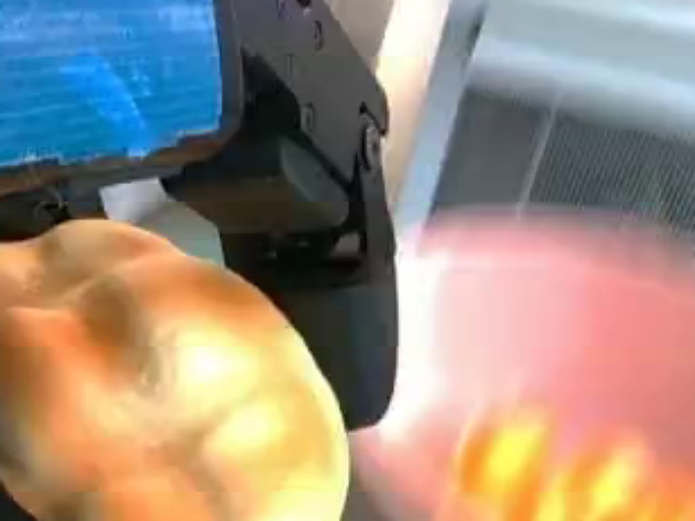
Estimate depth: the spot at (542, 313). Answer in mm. ~371 mm
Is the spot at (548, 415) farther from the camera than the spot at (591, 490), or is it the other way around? The spot at (548, 415)
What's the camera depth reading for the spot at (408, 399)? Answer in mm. ~337 mm
